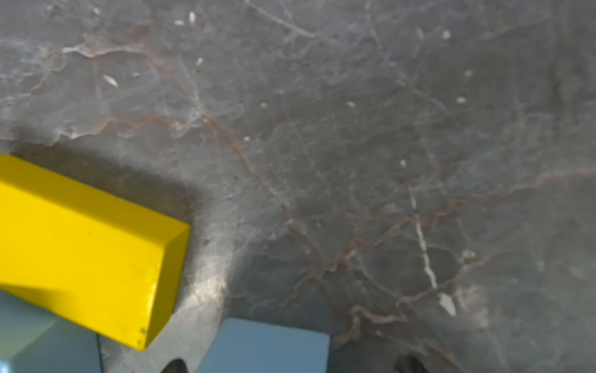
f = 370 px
Point (156, 65) sits 93 mm from the camera.
The estimated distance from point (282, 152) to point (550, 277) is 71 mm.
Point (331, 241) and point (174, 88) sit about 55 mm from each other.
The estimated depth of point (578, 187) from the camera is 85 mm.
The camera sees point (285, 1) at a depth of 84 mm.
